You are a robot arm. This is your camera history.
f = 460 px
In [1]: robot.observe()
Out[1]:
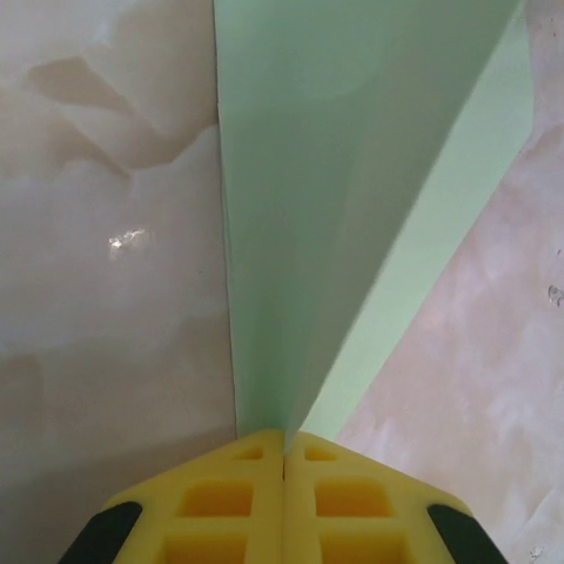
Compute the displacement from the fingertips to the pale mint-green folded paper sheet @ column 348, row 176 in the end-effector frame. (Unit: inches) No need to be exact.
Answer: 1 inch right; 2 inches up; 1 inch forward
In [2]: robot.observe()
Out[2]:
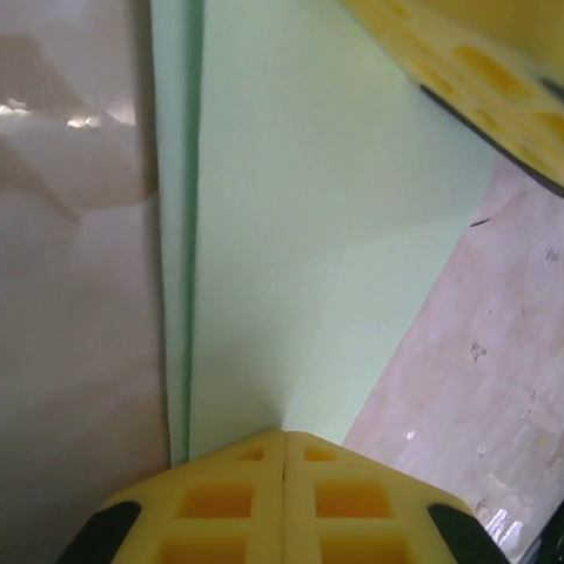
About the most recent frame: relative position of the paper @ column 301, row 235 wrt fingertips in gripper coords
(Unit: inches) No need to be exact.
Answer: 0 inches right; 2 inches up; 0 inches forward
